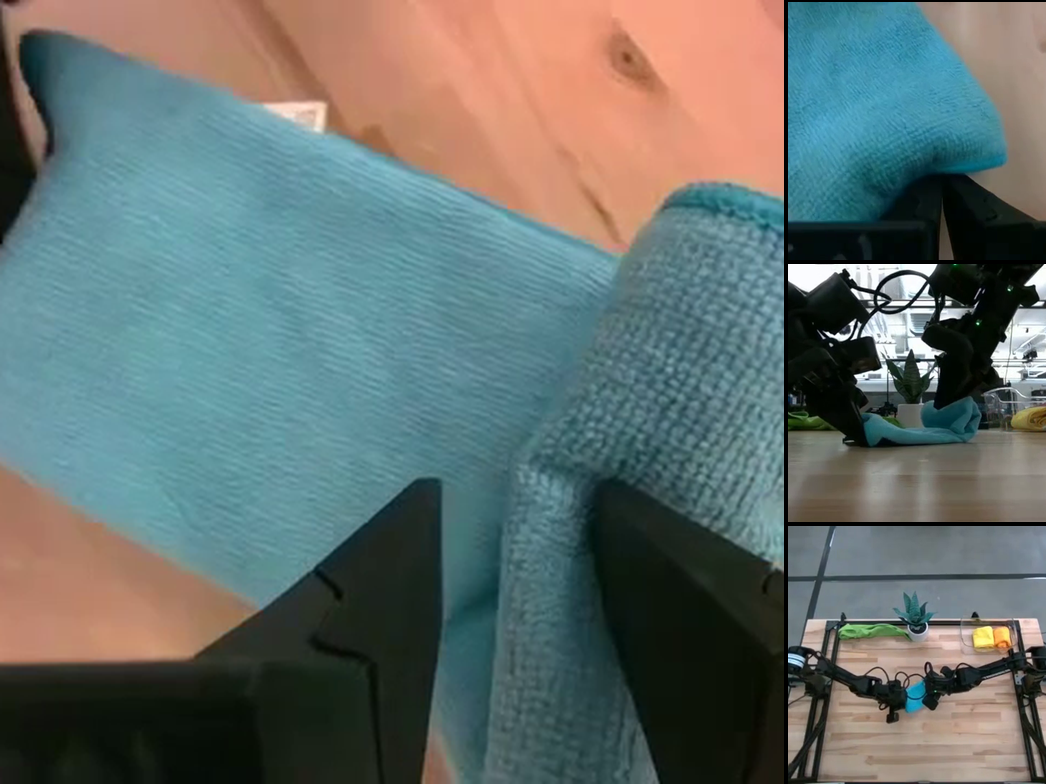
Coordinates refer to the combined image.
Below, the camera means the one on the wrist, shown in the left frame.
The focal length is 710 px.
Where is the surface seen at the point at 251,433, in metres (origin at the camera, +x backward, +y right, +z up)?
(-0.151, -0.029, -0.009)

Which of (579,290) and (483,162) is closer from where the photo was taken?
(579,290)

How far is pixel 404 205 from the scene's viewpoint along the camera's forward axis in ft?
0.490

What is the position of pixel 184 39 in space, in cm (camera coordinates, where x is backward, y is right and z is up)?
(-19.2, -5.4, 9.3)

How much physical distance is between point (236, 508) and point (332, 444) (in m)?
0.024

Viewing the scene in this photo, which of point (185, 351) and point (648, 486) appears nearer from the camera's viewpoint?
point (648, 486)

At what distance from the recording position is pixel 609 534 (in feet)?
0.300

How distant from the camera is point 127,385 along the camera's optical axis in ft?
0.512

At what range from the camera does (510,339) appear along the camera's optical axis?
0.458 feet

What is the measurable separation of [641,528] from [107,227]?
0.128 meters

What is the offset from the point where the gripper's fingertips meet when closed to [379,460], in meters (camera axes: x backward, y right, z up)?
(-0.036, -0.025, 0.004)

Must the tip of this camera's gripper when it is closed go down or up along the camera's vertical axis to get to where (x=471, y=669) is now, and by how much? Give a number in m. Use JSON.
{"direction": "down", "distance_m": 0.029}

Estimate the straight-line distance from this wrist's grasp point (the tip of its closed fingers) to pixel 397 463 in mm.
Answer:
41

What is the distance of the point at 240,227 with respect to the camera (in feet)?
0.513

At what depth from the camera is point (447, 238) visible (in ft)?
0.480

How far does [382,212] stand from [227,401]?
5.1 cm

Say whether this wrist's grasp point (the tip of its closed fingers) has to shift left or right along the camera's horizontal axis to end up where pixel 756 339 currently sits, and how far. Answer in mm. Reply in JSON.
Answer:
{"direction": "right", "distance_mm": 28}

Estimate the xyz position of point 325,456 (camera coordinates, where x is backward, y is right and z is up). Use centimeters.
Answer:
(-14.7, -1.3, -1.3)

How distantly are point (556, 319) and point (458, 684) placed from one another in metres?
0.070

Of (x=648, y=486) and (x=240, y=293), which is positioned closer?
(x=648, y=486)

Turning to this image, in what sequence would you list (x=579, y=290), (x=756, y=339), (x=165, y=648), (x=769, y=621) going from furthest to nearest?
(x=165, y=648) → (x=579, y=290) → (x=756, y=339) → (x=769, y=621)

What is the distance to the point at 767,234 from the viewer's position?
9.6cm

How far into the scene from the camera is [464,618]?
12.2 centimetres

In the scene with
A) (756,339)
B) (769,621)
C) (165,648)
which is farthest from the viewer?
(165,648)

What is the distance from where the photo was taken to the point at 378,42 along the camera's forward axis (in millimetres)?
181

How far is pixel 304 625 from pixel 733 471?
0.063 meters

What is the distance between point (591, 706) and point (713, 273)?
0.213 feet
